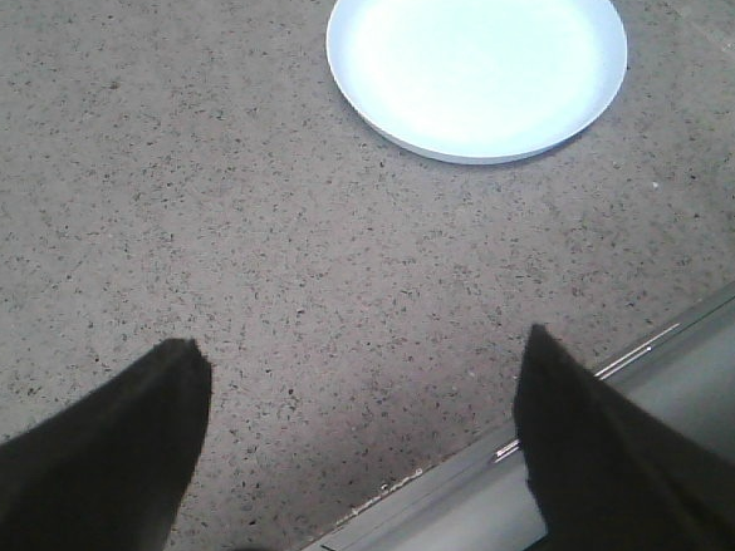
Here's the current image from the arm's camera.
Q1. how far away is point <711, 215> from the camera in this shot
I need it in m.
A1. ~0.340m

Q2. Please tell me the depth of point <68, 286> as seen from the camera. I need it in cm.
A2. ~33.0cm

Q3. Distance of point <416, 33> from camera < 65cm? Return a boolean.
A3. True

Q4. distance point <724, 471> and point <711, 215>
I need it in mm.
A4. ~307mm

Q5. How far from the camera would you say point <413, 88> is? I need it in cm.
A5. ~37.8cm

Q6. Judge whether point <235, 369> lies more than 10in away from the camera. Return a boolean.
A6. True

